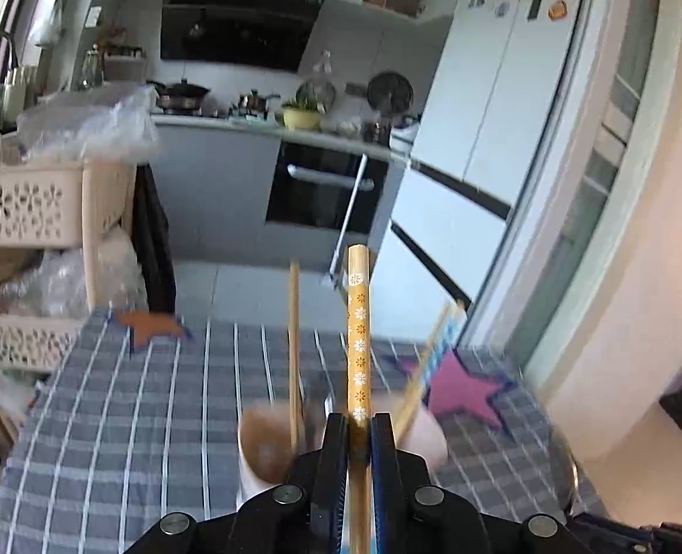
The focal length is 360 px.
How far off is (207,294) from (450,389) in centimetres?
139.9

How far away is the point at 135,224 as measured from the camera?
2.361ft

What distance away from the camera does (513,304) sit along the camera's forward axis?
0.63 meters

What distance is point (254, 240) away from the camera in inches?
77.32

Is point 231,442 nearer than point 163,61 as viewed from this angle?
Yes

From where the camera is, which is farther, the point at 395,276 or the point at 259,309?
the point at 259,309

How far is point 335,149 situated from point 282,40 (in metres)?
0.83

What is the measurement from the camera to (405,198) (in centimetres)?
146.3

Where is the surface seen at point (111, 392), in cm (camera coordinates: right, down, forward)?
(-29.1, 13.2, 37.4)

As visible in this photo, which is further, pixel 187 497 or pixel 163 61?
pixel 163 61

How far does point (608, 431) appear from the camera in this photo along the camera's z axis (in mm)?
967

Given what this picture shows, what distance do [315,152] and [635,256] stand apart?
1.56 meters

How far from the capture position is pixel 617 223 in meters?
0.54

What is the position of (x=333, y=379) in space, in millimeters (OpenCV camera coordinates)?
(-11, 144, 499)

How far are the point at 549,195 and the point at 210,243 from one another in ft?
5.68

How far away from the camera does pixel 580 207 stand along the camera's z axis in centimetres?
57.4

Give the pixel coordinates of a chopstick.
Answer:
[358,335]

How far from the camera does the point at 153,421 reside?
35.4cm
